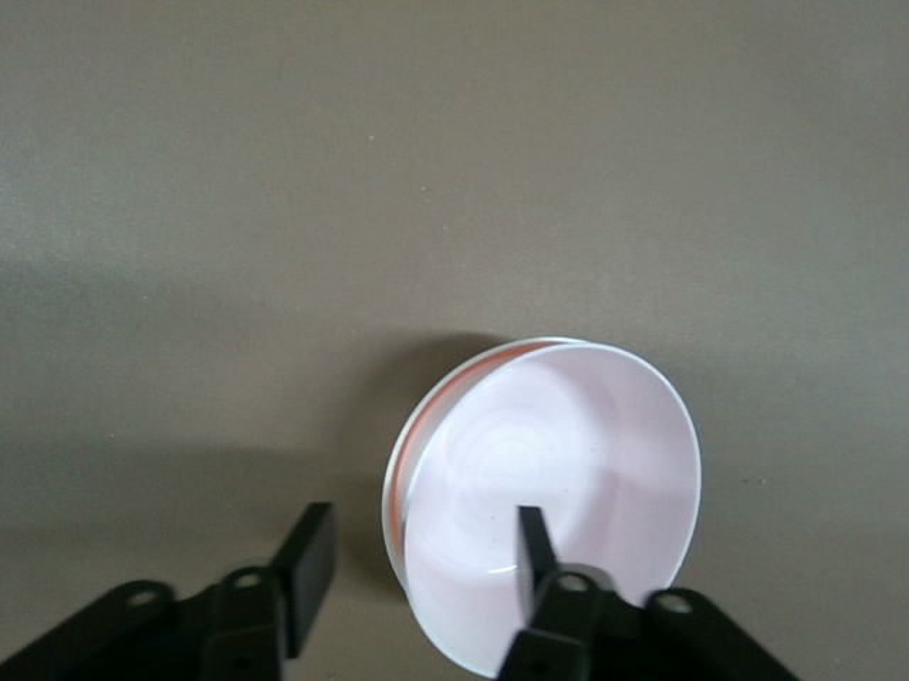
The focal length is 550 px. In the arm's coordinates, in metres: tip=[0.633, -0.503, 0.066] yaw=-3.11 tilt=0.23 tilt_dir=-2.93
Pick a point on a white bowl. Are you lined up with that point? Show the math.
White bowl: pixel (565, 426)
Going straight down, the gripper lands at: (415, 532)
Gap right in the image ≈ 0.068 m
Gap up in the image ≈ 0.025 m
Image right, in the arm's axes = (cos(yaw), sin(yaw)) = (cos(-3.11), sin(-3.11)) = (-1.000, -0.032)
Image up, in the arm's axes = (-sin(yaw), cos(yaw)) = (0.032, -1.000)
Move = gap right × image right + gap up × image up = 0.068 × (-1.000, -0.032) + 0.025 × (0.032, -1.000) = (-0.067, -0.027) m
New position = tip + move = (0.633, -0.503) + (-0.067, -0.027) = (0.566, -0.530) m
Distance to move = √((-0.067)² + (-0.027)²) = 0.072 m
Lined up (within 0.02 m)? 0.072 ≥ 0.02, so no
